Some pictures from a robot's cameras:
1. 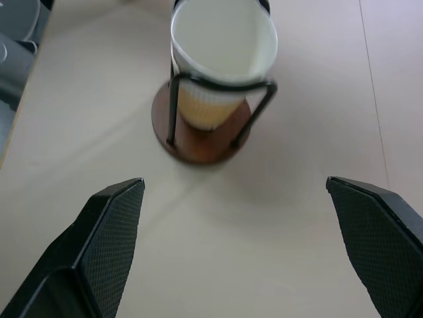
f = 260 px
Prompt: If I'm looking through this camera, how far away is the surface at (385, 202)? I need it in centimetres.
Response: Its depth is about 7.2 centimetres.

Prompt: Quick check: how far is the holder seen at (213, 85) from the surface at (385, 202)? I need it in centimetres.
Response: I'd say 10.7 centimetres.

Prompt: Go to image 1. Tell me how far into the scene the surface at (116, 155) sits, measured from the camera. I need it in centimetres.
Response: Looks like 25.1 centimetres.

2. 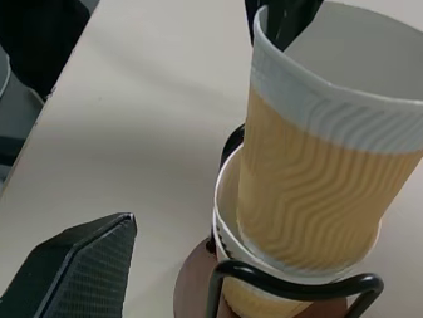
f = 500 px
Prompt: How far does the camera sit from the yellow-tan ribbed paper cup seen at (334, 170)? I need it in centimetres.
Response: Approximately 15.7 centimetres.

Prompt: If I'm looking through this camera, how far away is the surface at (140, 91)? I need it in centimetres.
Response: About 39.5 centimetres.

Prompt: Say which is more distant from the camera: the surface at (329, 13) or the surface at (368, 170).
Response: The surface at (329, 13) is the farther one.

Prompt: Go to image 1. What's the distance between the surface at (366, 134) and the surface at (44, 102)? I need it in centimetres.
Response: Looks like 35.9 centimetres.

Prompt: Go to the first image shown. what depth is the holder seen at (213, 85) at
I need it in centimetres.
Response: About 15.1 centimetres.

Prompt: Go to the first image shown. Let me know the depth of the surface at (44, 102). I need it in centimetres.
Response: That's 25.2 centimetres.

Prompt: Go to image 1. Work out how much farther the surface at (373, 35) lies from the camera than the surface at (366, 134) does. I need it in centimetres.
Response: 5.4 centimetres behind.

